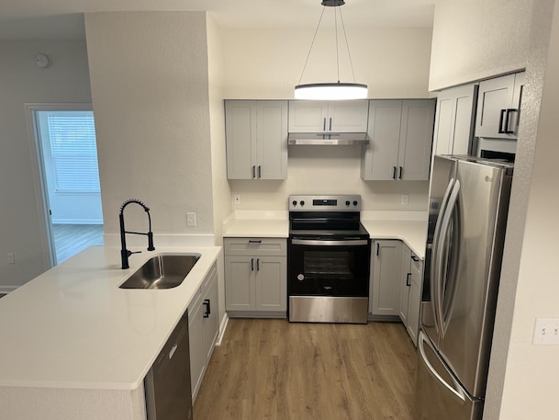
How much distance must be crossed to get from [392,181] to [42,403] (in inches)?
138

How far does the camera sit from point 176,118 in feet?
9.71

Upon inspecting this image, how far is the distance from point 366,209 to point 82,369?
321 cm

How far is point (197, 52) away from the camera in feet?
9.38

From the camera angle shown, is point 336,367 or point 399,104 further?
point 399,104

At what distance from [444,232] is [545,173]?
0.56 m

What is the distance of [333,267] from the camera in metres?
3.63

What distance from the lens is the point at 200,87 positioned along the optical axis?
9.55 ft

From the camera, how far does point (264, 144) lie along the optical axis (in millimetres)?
3712

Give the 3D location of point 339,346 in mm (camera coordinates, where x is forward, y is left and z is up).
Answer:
(3320, -527, -1201)

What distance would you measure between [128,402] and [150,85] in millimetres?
2267

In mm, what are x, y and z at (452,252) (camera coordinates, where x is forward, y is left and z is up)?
(1808, -827, -203)

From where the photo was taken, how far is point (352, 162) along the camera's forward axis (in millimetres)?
4011

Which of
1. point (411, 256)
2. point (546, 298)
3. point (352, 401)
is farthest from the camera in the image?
point (411, 256)

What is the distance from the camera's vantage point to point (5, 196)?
4.12 m

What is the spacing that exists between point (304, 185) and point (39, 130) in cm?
290

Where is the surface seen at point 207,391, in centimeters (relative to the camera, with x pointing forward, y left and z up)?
(273, 52, -132)

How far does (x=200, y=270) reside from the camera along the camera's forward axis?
262 cm

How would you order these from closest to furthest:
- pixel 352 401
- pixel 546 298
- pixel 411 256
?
1. pixel 546 298
2. pixel 352 401
3. pixel 411 256

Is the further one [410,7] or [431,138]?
[431,138]

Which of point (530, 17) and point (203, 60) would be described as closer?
point (530, 17)

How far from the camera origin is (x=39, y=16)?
2.88 metres

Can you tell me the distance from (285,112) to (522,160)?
2.51 m
